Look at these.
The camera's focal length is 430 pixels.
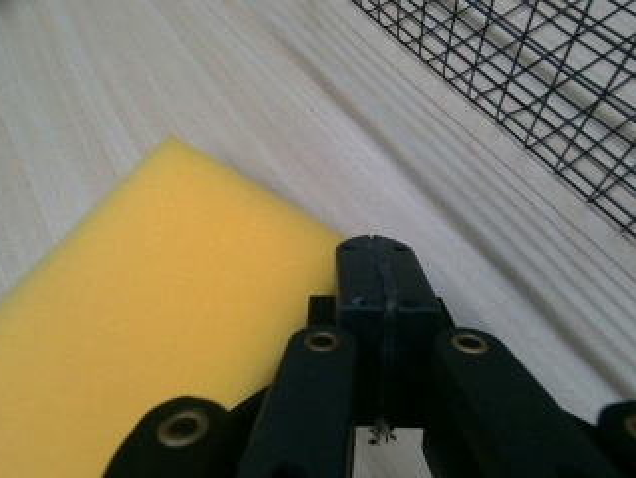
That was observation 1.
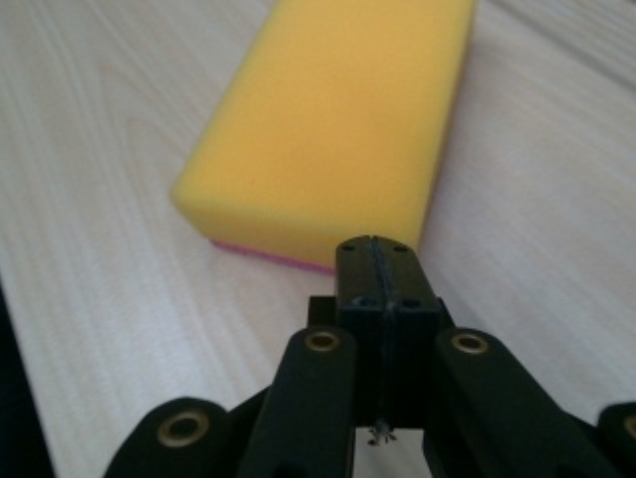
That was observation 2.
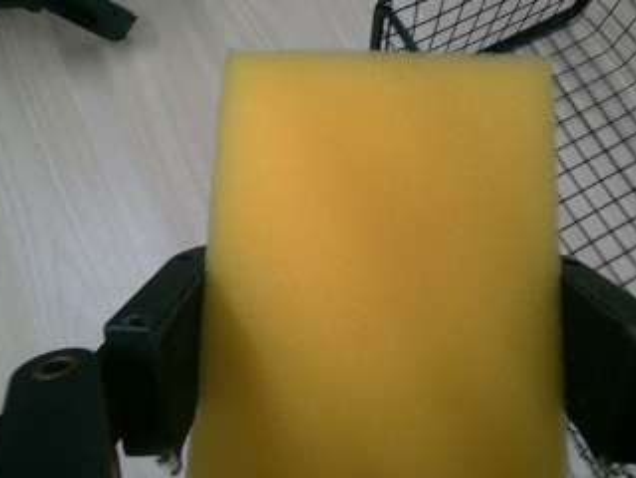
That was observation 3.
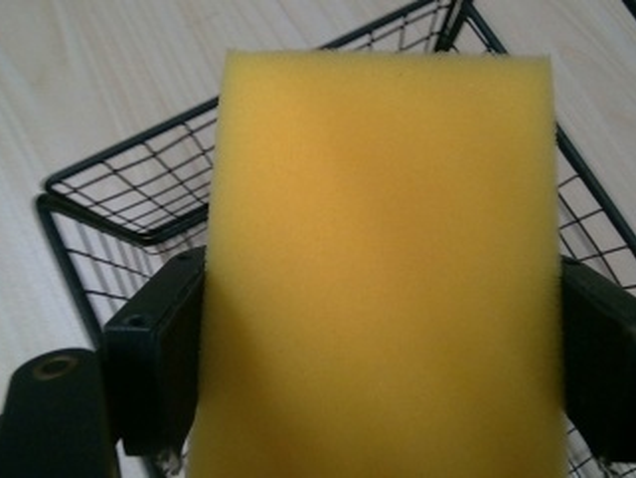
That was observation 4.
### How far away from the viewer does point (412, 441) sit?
approximately 3.0 in

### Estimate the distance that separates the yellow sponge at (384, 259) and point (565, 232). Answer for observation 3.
approximately 7.3 in

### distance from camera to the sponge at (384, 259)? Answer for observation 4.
approximately 3.2 in

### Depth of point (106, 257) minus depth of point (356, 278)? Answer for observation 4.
approximately 4.6 in

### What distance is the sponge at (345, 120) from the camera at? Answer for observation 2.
approximately 4.9 in

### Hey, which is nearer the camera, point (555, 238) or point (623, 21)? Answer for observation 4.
point (555, 238)

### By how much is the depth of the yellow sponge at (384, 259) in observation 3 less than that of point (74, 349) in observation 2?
2.3 in

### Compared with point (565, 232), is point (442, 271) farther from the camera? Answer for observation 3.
no

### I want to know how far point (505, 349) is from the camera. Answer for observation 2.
approximately 2.7 in

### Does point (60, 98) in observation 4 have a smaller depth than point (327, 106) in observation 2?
no

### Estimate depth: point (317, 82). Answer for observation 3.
approximately 3.3 in

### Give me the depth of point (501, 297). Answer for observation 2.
approximately 4.9 in

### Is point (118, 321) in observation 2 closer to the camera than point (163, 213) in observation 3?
yes

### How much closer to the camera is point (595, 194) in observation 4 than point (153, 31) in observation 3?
5.3 in

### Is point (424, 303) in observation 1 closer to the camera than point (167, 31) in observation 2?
yes

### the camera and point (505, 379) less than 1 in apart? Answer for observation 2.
no

